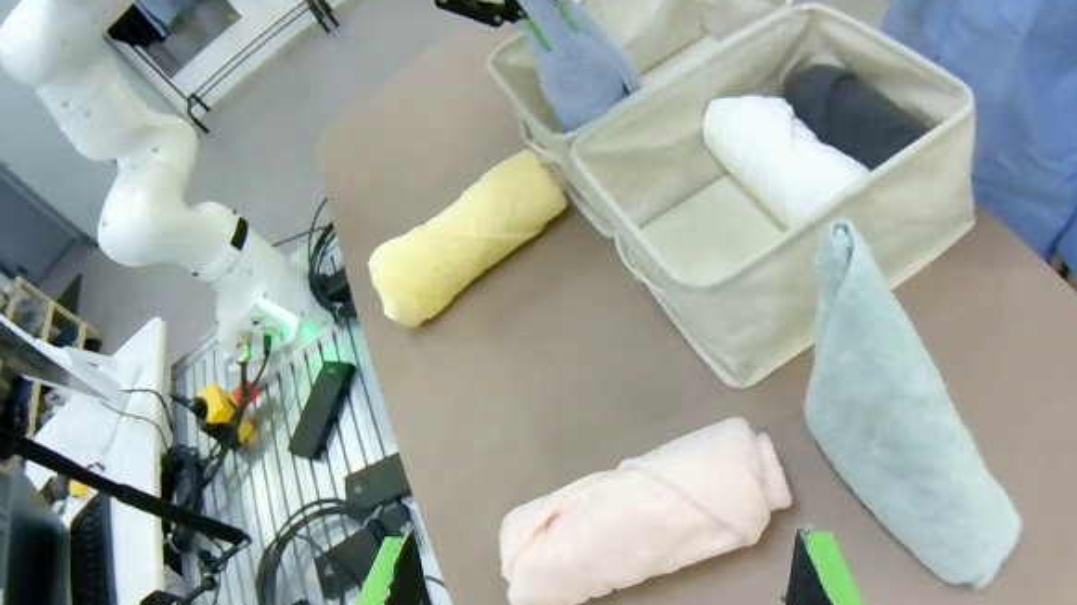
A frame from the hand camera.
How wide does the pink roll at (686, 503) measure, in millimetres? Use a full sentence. From the image, the width of the pink roll at (686, 503) is estimated at 84mm.
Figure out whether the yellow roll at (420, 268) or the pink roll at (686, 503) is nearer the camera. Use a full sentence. Of the pink roll at (686, 503) and the yellow roll at (420, 268), nearest the camera position is the pink roll.
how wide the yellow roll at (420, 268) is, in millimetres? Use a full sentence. The physical width of the yellow roll at (420, 268) comes out to 76mm.
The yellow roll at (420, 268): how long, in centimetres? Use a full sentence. The maximum extent of the yellow roll at (420, 268) is roughly 21.5cm.
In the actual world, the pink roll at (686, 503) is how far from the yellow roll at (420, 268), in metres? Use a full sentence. Measured in 3D, the distance from the pink roll at (686, 503) to the yellow roll at (420, 268) is 0.383m.
